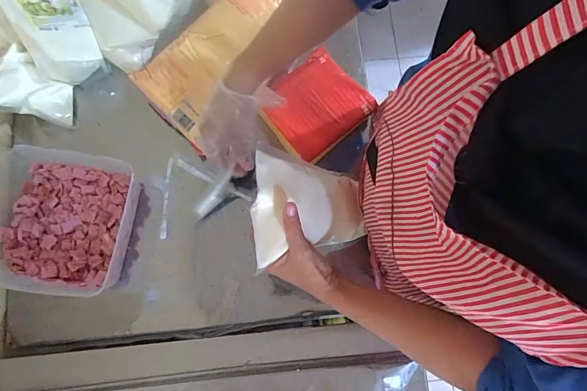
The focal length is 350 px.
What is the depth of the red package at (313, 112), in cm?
56.2
